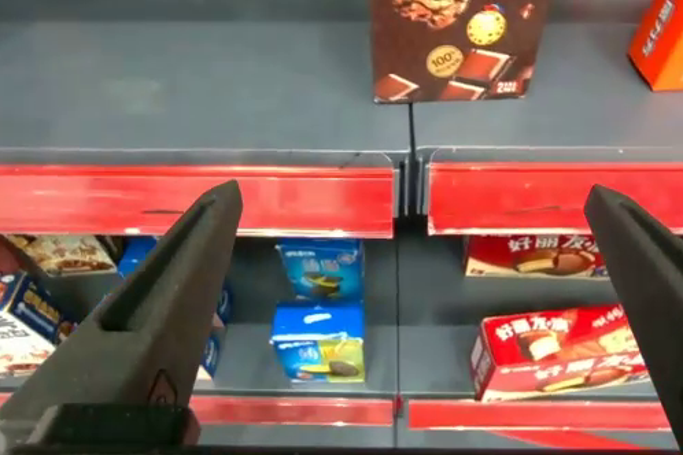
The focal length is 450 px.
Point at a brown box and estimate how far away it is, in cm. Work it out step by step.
Position in the image: (458, 13)
Edge pixels: (372, 33), (541, 33)
Size in pixels = 541 - 372 = 169 px
Real size ≈ 8.7 cm
Depth = focal length × real size / size in pixels = 450 × 8.7 / 169 = 23.2 cm
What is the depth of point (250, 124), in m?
0.259
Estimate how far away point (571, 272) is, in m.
0.631
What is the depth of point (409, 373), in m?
0.569
